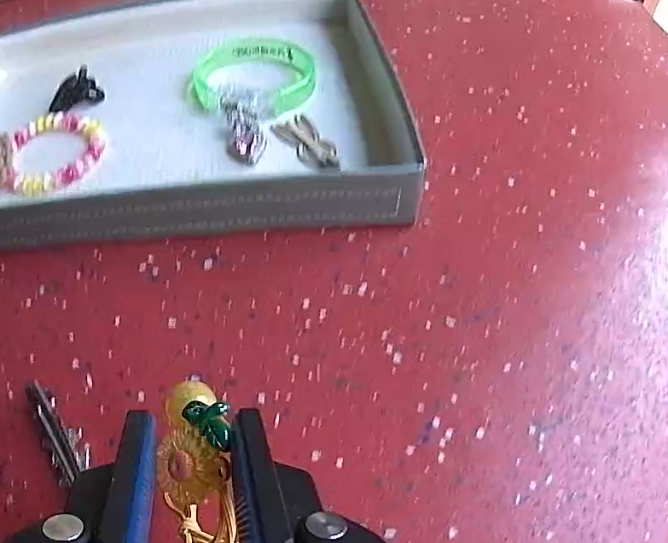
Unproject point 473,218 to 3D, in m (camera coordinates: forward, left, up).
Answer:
(0.258, -0.071, 0.026)

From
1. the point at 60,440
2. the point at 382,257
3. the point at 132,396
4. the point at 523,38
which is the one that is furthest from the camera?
the point at 523,38

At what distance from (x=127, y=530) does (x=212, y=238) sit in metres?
0.188

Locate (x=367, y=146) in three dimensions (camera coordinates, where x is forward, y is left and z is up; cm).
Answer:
(28.0, -2.0, 6.7)

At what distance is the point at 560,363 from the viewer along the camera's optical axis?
21.2cm

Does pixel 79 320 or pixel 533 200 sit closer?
pixel 79 320

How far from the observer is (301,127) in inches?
11.22

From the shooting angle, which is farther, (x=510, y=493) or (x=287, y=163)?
(x=287, y=163)

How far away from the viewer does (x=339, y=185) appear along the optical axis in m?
0.225

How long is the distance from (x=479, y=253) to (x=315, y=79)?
0.143 metres

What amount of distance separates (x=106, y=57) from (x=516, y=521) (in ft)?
1.262

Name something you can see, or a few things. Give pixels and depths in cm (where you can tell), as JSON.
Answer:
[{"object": "green bangle", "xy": [254, 71]}, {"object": "pink-and-yellow bead bracelet", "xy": [58, 152]}, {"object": "grey tray", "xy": [152, 222], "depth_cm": 23.1}, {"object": "dark hair clip", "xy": [54, 434], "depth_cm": 17.4}, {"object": "gold cord bracelet", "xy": [194, 472]}]

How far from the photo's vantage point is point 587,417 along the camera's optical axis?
19.8cm

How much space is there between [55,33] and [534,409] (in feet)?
1.315

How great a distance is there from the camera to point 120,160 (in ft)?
0.890

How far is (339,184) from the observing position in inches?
8.87

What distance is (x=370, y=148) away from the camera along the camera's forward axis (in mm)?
279

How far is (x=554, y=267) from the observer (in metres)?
0.243
